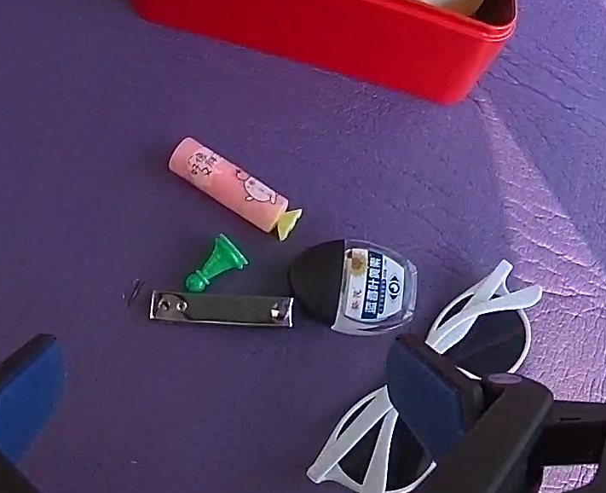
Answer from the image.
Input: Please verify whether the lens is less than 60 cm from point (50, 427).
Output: Yep.
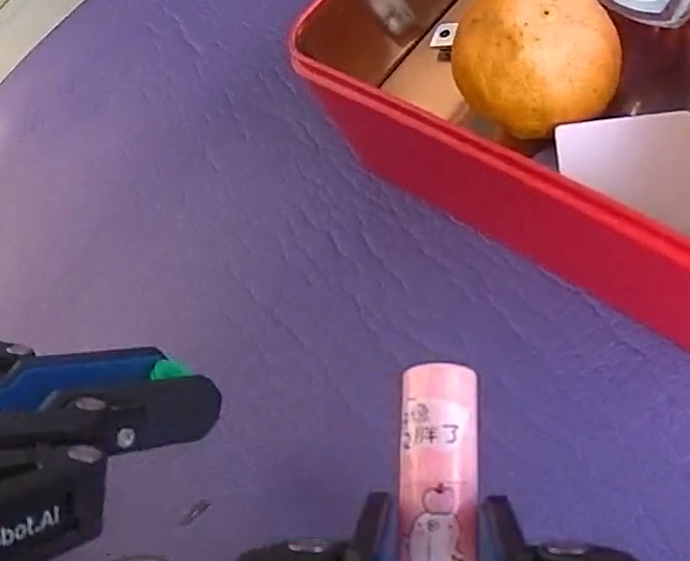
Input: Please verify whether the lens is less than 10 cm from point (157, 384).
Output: Nope.
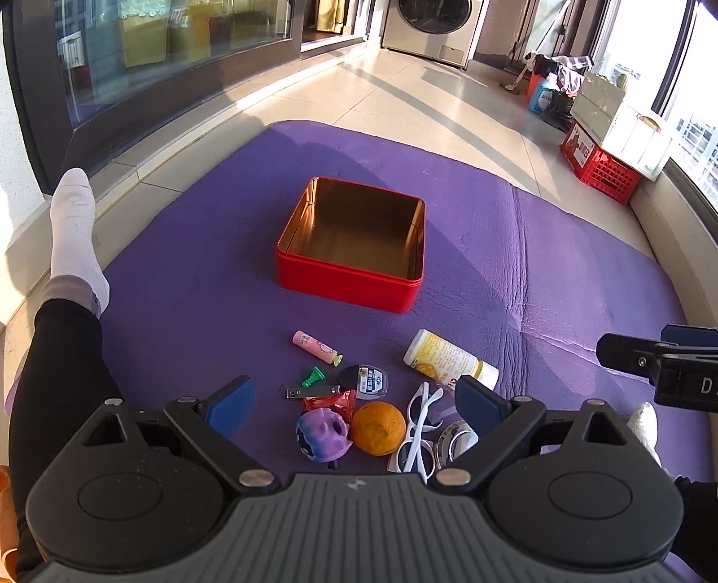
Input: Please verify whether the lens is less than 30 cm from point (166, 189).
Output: Nope.
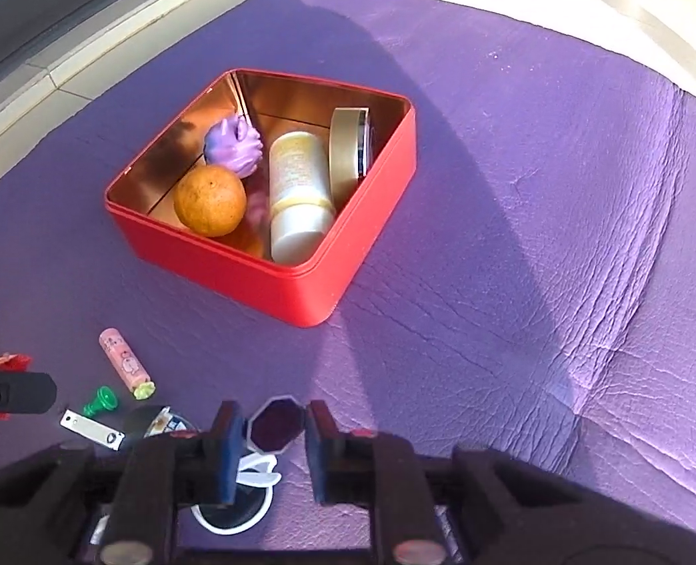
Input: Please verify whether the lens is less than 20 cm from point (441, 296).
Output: Nope.
